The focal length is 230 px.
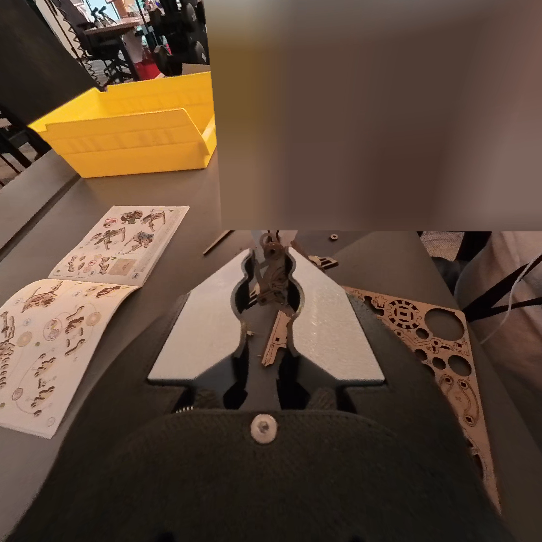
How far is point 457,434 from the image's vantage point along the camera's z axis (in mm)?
52

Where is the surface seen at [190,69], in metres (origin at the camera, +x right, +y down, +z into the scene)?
(-0.239, -0.597, 0.674)

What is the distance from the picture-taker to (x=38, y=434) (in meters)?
0.187

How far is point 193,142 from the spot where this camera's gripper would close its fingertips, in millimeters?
339

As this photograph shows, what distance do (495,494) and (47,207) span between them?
2.162 ft

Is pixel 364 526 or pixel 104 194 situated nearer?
pixel 364 526

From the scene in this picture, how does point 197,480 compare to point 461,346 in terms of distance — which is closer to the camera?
point 197,480

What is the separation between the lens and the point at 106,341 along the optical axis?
23.3cm

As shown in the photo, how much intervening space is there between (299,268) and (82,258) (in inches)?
13.33

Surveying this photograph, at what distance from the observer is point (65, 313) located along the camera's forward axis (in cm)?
24.1

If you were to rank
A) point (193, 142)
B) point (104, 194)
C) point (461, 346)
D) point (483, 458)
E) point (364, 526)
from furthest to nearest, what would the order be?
point (104, 194), point (193, 142), point (461, 346), point (483, 458), point (364, 526)

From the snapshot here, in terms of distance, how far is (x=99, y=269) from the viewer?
0.967 feet

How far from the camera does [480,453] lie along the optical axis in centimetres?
15.1

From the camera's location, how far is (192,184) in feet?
1.326

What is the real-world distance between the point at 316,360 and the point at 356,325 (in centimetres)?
2.2

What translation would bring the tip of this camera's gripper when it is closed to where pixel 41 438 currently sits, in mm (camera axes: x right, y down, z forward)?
(-187, 151, 33)

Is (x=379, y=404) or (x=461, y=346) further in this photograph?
(x=461, y=346)

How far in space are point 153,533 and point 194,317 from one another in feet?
0.177

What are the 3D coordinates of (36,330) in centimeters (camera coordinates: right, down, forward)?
(-24.2, 6.1, 23.4)

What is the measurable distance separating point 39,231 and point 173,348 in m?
0.460

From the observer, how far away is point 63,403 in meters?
0.198

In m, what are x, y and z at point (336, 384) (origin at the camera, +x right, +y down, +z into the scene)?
(0.018, 0.032, 0.063)

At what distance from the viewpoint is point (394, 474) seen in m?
0.044

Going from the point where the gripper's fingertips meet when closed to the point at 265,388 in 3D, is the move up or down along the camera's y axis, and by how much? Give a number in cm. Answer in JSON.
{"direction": "down", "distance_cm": 11.3}

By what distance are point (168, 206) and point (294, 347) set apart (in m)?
0.367

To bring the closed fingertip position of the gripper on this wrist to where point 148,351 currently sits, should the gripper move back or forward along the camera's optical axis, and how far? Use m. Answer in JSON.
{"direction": "back", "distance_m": 0.081}

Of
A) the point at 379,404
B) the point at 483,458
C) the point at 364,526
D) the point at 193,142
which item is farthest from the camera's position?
the point at 193,142
